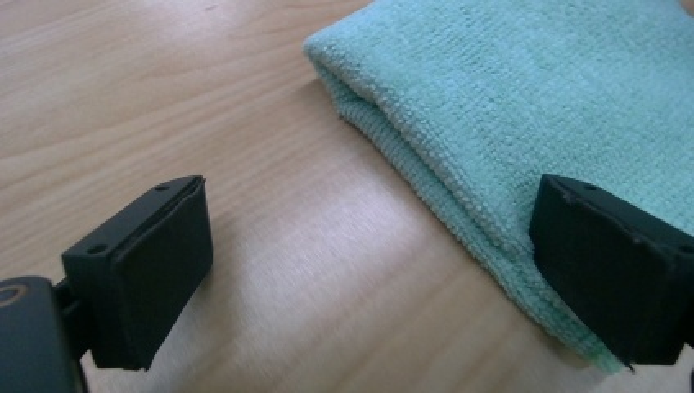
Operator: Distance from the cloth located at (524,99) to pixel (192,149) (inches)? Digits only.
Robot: 4.0
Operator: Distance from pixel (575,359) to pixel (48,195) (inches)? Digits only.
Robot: 6.1
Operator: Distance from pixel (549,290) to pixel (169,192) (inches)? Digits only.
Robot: 3.6
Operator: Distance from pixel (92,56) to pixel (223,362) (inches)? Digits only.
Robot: 4.6
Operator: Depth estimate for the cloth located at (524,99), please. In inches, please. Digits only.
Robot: 4.0
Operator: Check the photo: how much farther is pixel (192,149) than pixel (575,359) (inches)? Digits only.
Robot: 0.9
